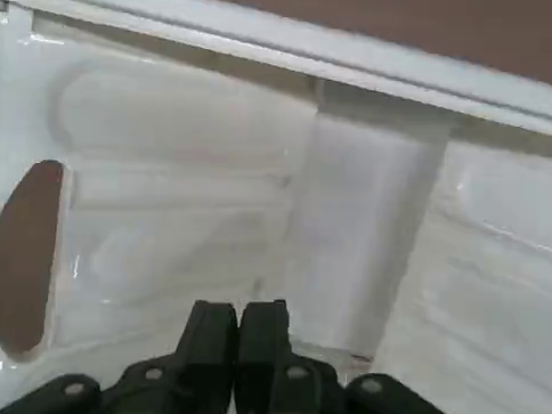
(1) distance camera the point at (484, 281)
Solution: It's 32.7 cm away.
(2) distance camera the point at (35, 242)
Solution: It's 40.6 cm away.
(3) distance camera the point at (404, 18)
Solution: It's 36.7 cm away.
(4) distance camera the point at (527, 151)
Solution: It's 30.0 cm away.
(5) distance camera the point at (159, 370)
Solution: It's 10.2 cm away.
(6) distance camera the point at (123, 90)
Solution: It's 21.9 cm away.
(7) I want to know how far the point at (404, 18) is from the point at (484, 281).
Solution: Looks like 22.2 cm.
